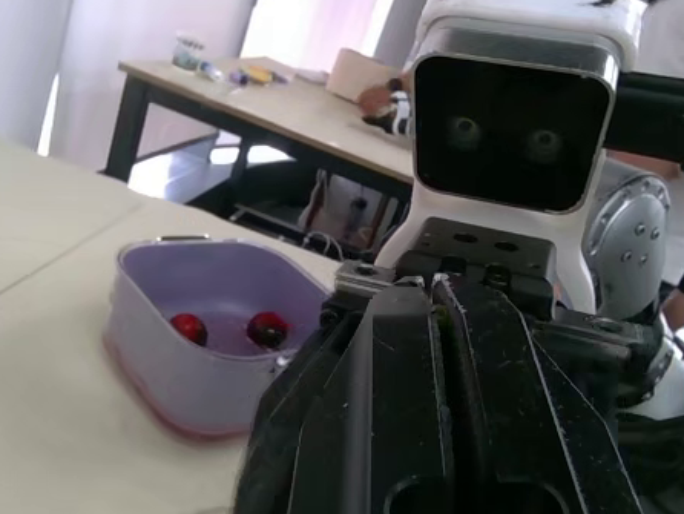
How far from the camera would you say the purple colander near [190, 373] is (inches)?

14.2in from the camera.

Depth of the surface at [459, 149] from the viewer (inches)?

Roughly 5.6in.

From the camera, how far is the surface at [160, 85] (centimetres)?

Approximately 131.5cm.

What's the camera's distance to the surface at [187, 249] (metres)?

The surface at [187, 249] sits about 0.469m away.

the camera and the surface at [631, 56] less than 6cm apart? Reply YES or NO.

NO

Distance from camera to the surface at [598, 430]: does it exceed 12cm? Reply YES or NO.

NO

